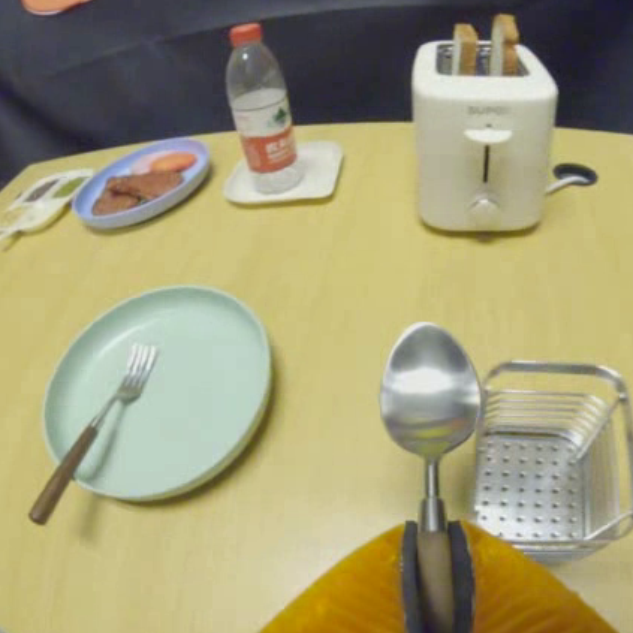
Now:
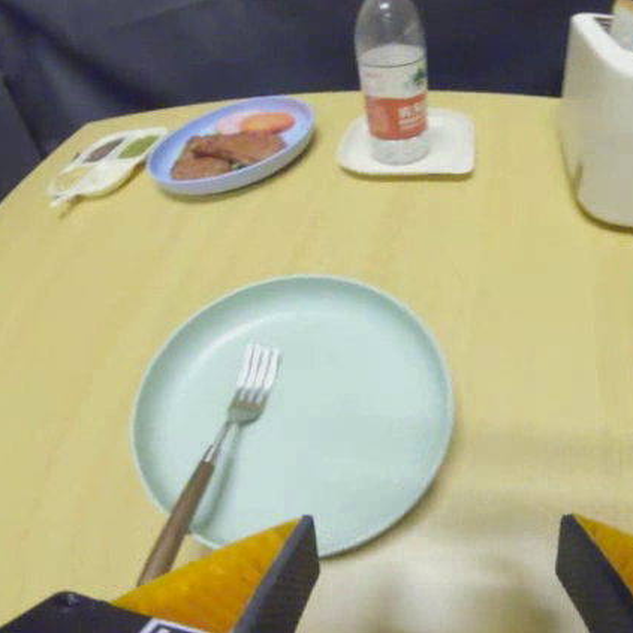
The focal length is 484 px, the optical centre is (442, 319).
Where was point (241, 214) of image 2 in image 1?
[145, 243]
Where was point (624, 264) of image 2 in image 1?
[455, 264]
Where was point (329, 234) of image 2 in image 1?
[208, 254]
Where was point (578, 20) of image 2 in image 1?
[424, 48]
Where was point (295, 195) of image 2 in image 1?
[189, 224]
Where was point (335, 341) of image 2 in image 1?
[197, 338]
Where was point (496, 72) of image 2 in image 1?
[380, 101]
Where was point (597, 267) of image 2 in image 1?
[424, 268]
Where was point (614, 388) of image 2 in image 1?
hidden
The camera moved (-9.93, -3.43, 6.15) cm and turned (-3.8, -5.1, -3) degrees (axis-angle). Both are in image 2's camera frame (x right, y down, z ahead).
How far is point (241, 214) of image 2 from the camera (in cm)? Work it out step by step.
Match in image 1: (145, 243)
Lens distortion: too large to triangulate
Depth ≈ 43.8 cm
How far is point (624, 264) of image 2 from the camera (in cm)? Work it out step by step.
Match in image 1: (455, 264)
Lens distortion: too large to triangulate
Depth ≈ 37.7 cm
